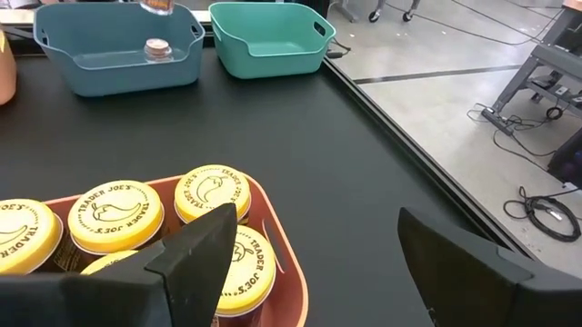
the surface at (x=504, y=107) depth value (cm): 244.5
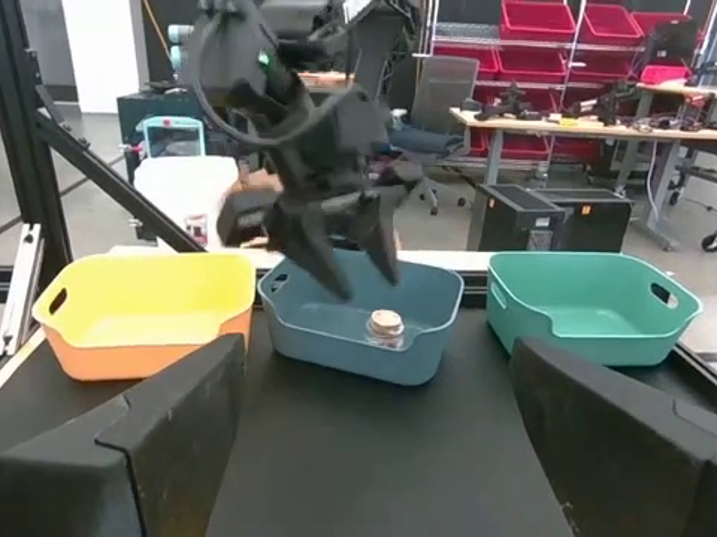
the surface at (x=78, y=352) depth value (cm): 43.0
